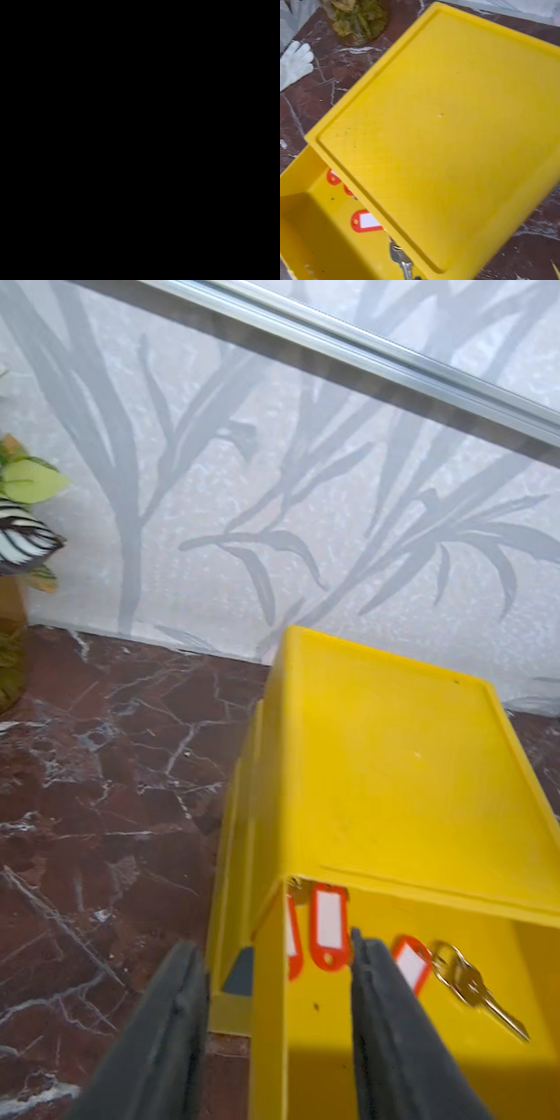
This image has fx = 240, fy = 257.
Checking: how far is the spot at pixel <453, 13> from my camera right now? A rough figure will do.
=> 28 centimeters
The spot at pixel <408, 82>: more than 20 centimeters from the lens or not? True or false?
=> True
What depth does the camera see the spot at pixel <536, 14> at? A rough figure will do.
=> 59 centimeters
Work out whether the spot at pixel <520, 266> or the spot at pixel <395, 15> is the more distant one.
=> The spot at pixel <395, 15>
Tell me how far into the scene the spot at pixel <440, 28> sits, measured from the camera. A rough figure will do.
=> 28 centimeters
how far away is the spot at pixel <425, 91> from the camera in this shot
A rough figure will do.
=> 25 centimeters
